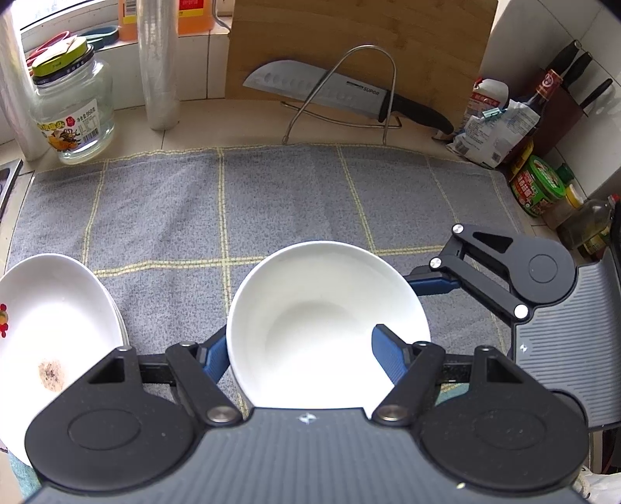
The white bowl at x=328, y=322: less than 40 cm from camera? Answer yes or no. yes
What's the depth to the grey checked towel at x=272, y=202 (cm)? 29.7 cm
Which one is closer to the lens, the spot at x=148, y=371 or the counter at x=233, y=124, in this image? the spot at x=148, y=371
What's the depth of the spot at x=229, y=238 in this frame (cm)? 26.8 cm
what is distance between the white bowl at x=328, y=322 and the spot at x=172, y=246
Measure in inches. 6.5 in
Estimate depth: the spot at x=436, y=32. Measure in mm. 261 mm
